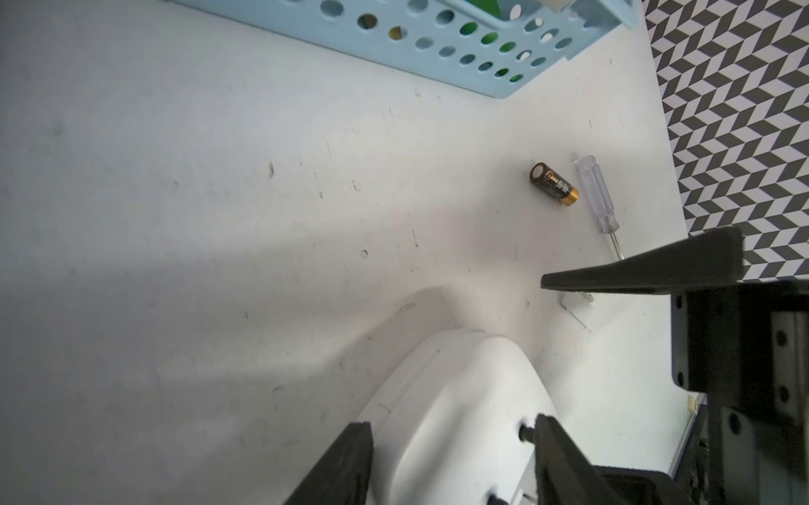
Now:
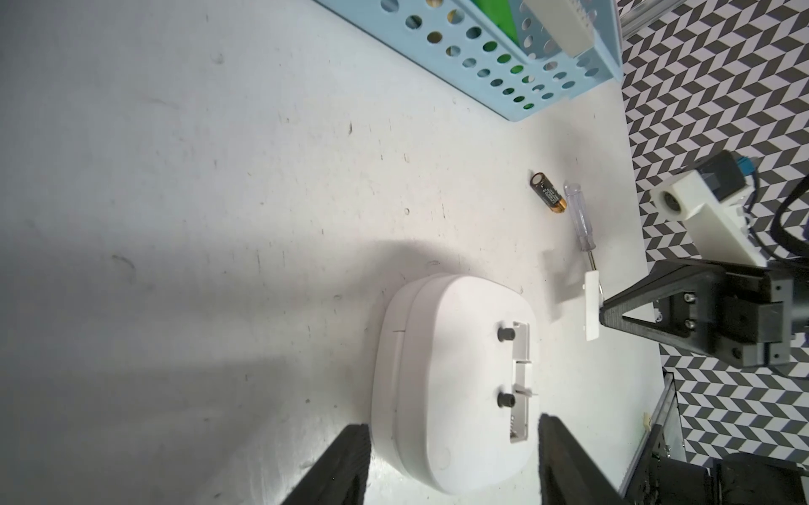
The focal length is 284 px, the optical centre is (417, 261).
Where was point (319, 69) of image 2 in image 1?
[216, 103]
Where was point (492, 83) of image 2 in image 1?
[462, 61]
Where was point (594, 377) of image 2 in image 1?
[623, 376]
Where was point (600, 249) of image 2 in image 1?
[626, 224]
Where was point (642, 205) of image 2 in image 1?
[675, 157]
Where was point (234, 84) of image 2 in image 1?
[83, 157]
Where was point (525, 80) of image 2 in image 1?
[504, 48]
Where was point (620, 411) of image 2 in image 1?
[656, 404]
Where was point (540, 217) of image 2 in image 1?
[546, 214]
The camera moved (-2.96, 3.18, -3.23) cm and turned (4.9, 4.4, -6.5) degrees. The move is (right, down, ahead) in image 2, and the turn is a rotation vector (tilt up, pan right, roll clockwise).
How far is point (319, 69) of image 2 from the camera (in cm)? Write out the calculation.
Match in image 1: (216, 103)
Lens distortion: small, but non-square pixels can throw off triangulation
Estimated depth: about 13.7 cm
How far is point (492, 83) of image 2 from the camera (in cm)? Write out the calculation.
Match in image 1: (462, 61)
Lens distortion: small, but non-square pixels can throw off triangulation
Estimated depth: about 20.5 cm
